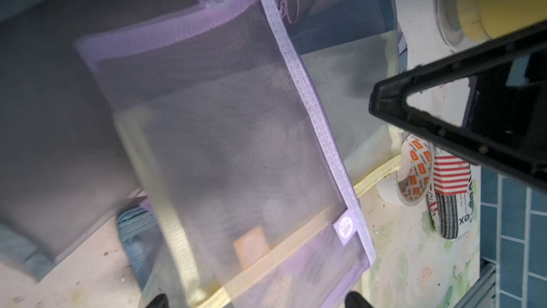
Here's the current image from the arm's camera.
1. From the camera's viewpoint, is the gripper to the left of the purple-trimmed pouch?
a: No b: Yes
a
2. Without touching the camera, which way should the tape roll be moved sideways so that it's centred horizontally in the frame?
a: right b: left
b
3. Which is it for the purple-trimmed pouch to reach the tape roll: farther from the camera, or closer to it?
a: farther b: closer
a
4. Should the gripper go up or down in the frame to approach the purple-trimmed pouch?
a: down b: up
b
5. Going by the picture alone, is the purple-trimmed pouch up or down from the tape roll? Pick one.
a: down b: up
b
